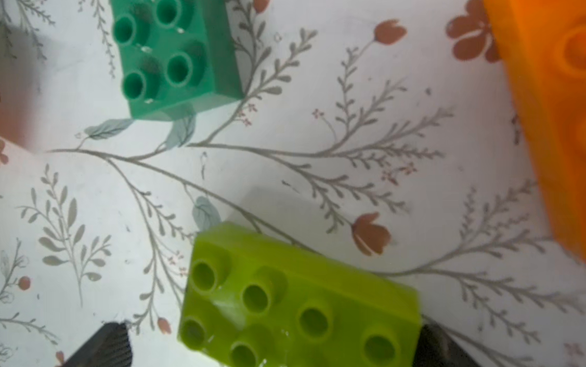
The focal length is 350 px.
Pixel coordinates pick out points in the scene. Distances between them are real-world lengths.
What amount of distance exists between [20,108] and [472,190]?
18.0 cm

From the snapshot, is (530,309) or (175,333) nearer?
(530,309)

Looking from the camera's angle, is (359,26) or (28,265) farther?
(28,265)

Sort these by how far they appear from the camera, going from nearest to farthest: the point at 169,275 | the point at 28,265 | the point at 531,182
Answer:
the point at 531,182
the point at 169,275
the point at 28,265

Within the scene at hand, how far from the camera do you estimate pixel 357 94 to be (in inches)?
4.16

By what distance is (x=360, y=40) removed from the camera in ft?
0.340

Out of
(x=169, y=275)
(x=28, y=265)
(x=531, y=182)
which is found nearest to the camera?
(x=531, y=182)

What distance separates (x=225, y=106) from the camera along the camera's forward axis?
0.119 m

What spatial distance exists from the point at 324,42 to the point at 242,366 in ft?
0.296

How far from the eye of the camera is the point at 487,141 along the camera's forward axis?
0.320 feet

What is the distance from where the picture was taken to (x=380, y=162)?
0.348 feet

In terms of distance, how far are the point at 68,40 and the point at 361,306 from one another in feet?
0.475

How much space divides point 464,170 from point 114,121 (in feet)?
0.408

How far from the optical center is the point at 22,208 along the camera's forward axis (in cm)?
15.2

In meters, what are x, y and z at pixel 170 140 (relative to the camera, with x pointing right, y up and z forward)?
(-0.046, 0.015, 0.126)

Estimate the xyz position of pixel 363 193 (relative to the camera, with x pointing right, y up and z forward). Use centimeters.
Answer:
(2.1, -0.2, 10.8)

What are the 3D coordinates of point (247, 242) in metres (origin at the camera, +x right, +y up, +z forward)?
(-0.014, -0.016, 0.106)

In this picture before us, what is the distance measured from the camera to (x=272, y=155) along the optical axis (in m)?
0.116

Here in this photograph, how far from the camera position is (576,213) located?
79mm

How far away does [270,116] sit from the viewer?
0.375ft

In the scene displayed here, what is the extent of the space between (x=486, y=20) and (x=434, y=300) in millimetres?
74

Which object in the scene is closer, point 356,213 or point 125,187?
point 356,213

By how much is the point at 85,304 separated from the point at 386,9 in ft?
0.511
